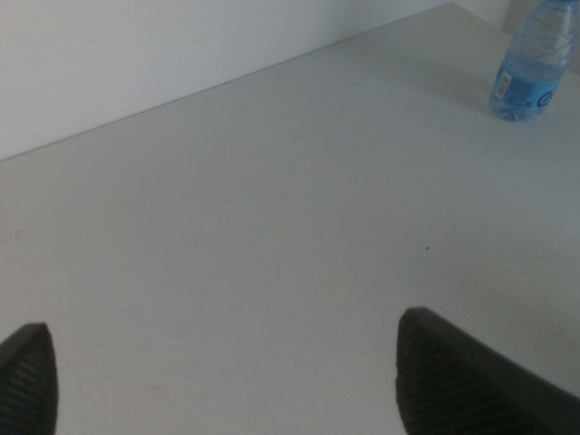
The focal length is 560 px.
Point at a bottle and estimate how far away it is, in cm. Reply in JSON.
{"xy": [532, 68], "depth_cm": 61.8}
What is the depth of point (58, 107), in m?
0.654
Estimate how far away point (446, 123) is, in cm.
67.7
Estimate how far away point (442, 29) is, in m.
0.817
